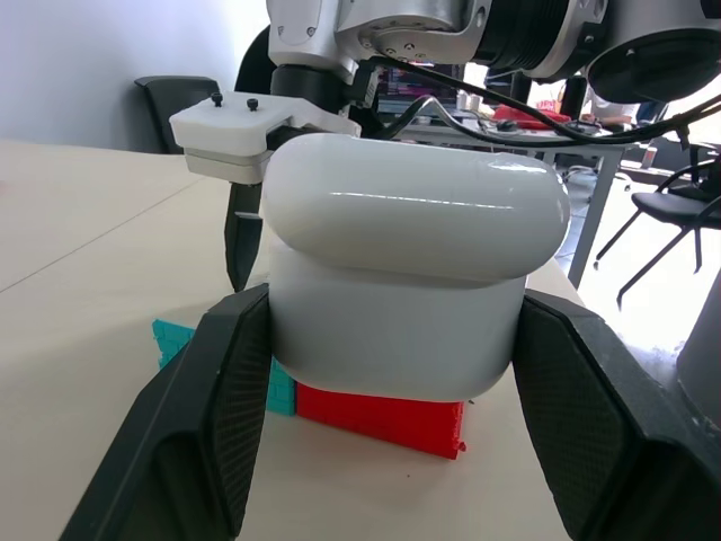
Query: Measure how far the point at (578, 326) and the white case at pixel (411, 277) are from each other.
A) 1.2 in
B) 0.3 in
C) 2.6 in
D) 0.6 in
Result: A
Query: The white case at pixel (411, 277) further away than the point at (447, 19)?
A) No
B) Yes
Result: A
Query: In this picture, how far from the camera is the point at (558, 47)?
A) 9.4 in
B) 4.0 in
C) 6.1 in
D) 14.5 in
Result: A
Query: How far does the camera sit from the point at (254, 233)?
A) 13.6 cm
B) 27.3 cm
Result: B
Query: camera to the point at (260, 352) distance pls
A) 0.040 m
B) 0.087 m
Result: B
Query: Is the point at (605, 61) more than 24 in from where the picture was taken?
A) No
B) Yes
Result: A
